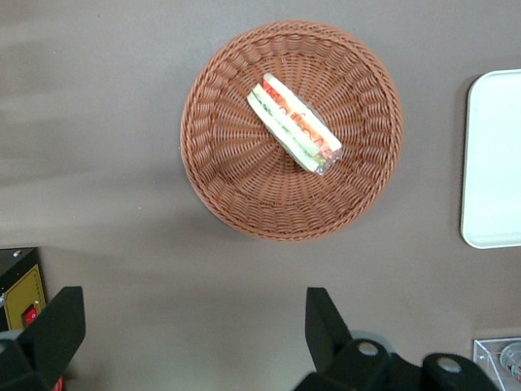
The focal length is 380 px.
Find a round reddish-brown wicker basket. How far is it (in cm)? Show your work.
Location: (244, 176)
Opposite edges: (181, 130), (401, 130)
Size in the image = 401 - 181 = 220 px
True size ≈ 29.0 cm
Distance = focal length · true size / size in the image = 380 · 29.0 / 220 = 50.1 cm
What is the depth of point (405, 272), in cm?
59.8
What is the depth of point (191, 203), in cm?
57.7
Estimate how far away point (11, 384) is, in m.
0.09
